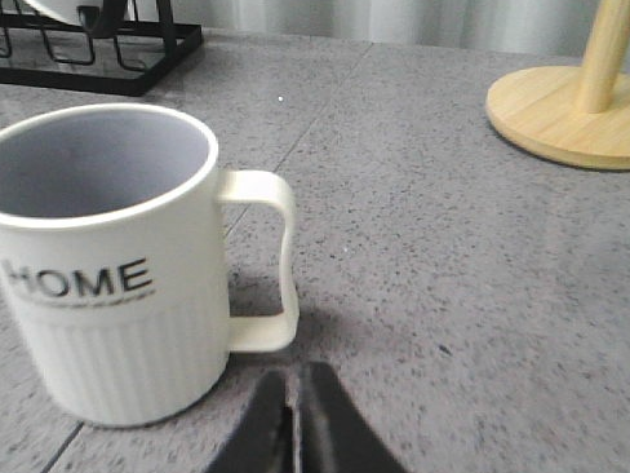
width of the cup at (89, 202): 3.8 in
